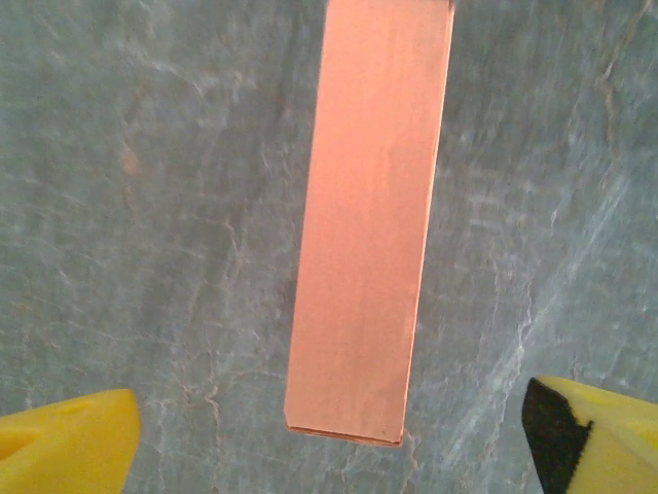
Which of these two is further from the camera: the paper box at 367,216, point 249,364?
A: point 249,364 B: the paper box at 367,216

A

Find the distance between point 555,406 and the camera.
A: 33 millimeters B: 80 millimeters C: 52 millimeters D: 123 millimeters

B

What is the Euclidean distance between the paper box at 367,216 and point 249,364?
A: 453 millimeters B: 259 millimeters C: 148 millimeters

C

